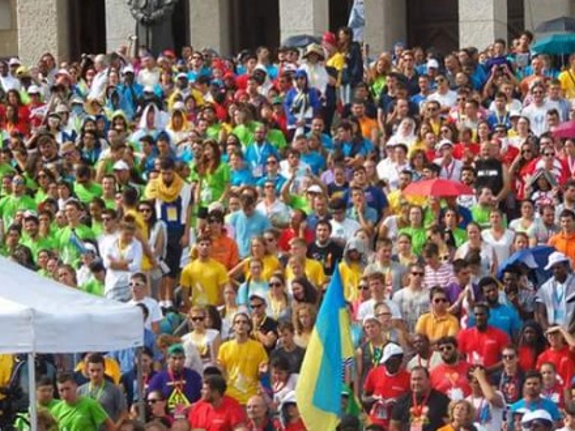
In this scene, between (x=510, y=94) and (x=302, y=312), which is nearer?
(x=302, y=312)

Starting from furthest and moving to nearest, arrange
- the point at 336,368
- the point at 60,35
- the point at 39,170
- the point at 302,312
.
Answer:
the point at 60,35 > the point at 39,170 > the point at 302,312 > the point at 336,368

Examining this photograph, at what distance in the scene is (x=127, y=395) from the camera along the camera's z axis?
22245mm

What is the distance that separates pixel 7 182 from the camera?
28.1 m

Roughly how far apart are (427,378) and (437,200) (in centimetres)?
535

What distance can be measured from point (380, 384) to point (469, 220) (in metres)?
4.71

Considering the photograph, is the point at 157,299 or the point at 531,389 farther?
the point at 157,299

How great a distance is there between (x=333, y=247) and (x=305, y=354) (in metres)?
4.25

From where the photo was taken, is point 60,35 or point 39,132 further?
point 60,35

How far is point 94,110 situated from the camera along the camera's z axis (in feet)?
106

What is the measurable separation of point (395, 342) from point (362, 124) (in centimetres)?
828

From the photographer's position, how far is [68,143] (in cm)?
3030

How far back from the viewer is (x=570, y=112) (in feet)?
94.5

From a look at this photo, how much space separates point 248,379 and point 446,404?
2356 mm

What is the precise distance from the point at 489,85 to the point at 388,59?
8.11 ft

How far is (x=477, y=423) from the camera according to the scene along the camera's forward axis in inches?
808

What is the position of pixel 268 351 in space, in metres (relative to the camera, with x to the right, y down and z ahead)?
(-0.17, 1.26, 22.61)

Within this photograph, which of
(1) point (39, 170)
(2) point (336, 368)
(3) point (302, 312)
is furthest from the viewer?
(1) point (39, 170)

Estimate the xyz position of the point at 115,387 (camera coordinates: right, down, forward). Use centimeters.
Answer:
(-147, 147, 2099)

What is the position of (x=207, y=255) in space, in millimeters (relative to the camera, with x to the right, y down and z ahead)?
(-821, 407, 25099)

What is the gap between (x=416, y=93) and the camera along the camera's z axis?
31.7 metres

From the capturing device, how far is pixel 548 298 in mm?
23167

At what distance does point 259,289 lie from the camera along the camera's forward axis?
24.1 m
